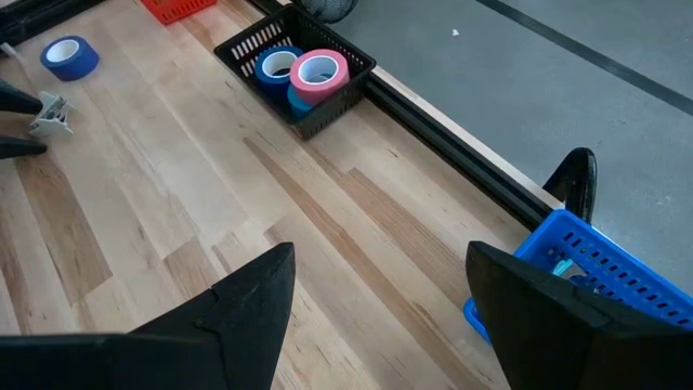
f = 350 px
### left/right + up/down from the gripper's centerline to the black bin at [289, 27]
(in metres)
left 0.089 metres and up 0.098 metres

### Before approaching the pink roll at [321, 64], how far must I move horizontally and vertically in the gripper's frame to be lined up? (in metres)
left 0.045 metres and up 0.055 metres

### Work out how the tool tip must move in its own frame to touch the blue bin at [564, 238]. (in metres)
right 0.153 metres, down 0.070 metres and forward 0.144 metres

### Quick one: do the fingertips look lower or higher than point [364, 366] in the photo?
higher

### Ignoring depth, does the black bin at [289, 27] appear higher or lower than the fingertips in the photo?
higher

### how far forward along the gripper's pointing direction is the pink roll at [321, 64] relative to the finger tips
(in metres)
0.307 metres

